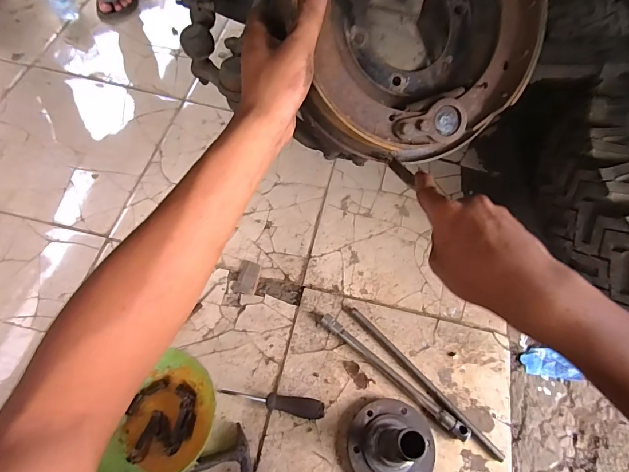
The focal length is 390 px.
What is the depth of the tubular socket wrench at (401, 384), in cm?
68.4
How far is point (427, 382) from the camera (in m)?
0.674
